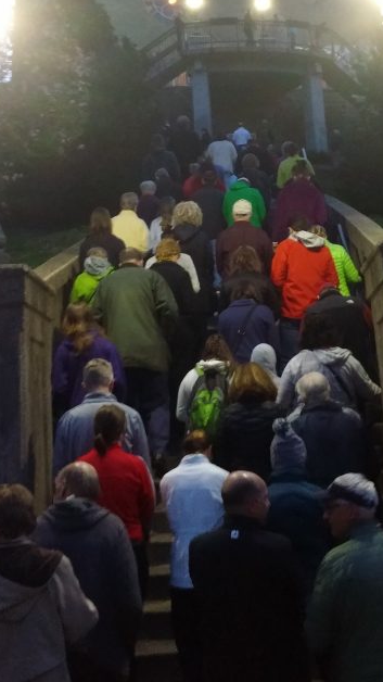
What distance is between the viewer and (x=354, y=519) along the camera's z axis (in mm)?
4226

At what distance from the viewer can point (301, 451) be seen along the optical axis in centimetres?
529

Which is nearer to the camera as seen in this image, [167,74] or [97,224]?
[97,224]

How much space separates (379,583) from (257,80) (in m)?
28.0

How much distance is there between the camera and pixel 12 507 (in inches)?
164

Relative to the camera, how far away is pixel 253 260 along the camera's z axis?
28.6ft

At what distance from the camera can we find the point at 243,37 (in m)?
31.4

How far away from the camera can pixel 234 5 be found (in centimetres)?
3487

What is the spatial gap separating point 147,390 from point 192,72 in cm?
2263

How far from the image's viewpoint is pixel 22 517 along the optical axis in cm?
417

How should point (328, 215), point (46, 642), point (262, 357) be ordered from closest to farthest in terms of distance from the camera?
point (46, 642)
point (262, 357)
point (328, 215)

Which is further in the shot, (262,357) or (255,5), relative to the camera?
(255,5)

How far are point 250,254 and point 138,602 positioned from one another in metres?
4.51

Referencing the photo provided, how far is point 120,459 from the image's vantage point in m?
5.53

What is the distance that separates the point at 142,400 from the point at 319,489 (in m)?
2.88

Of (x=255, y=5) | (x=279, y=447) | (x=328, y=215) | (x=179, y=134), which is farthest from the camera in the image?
(x=255, y=5)

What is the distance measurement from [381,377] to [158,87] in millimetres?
23183

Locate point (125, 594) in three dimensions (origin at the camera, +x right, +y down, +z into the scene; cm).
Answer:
(-30, 115, 470)

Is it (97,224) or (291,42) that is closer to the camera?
(97,224)

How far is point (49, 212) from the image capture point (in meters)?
22.2

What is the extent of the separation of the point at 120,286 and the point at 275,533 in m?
3.85

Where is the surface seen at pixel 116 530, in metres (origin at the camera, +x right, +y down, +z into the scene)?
(-0.34, 0.86, 4.70)

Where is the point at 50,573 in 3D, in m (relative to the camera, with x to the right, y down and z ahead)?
(-0.56, 0.92, 4.11)
